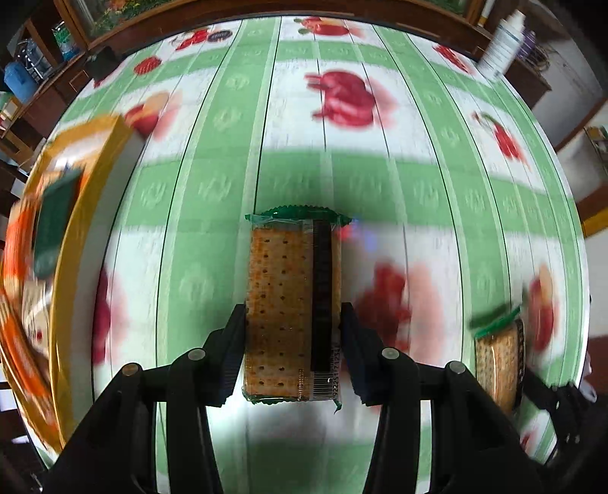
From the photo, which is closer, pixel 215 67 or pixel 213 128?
pixel 213 128

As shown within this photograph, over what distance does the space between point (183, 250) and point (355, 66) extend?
0.24 meters

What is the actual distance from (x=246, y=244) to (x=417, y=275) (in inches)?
4.24

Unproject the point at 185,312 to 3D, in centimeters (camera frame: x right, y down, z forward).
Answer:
(-6.5, 3.9, 12.8)

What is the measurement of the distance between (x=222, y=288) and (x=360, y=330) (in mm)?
81

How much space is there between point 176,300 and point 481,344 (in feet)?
0.69

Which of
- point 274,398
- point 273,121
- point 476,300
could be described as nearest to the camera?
point 274,398

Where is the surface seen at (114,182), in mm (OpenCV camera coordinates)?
(-136, -51, 135)

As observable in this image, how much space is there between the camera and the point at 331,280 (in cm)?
11.2

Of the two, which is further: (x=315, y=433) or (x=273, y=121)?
(x=273, y=121)

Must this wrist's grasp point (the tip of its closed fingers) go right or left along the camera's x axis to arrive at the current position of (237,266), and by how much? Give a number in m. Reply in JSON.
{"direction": "left", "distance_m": 0.032}

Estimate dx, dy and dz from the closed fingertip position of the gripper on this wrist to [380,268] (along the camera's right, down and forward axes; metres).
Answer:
(0.053, -0.023, 0.002)

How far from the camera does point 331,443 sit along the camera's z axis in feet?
0.34

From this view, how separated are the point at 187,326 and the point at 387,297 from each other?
0.12 m

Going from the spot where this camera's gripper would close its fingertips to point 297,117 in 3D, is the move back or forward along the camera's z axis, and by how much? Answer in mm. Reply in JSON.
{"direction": "forward", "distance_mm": 34}

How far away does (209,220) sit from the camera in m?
0.14

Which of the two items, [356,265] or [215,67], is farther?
[215,67]

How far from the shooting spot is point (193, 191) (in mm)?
149

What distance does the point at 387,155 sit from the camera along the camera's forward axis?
154mm

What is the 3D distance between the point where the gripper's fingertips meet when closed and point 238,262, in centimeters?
4.2

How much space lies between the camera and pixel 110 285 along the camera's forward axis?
13.3cm

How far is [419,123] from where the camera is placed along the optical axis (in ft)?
0.54

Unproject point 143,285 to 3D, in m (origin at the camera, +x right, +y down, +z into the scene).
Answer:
(-0.100, 0.025, 0.133)

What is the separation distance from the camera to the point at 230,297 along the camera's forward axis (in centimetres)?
13.0

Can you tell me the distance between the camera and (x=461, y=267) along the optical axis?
132 millimetres

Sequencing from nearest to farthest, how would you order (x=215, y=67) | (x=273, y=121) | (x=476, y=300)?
1. (x=476, y=300)
2. (x=273, y=121)
3. (x=215, y=67)

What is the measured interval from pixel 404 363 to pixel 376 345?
0.01 metres
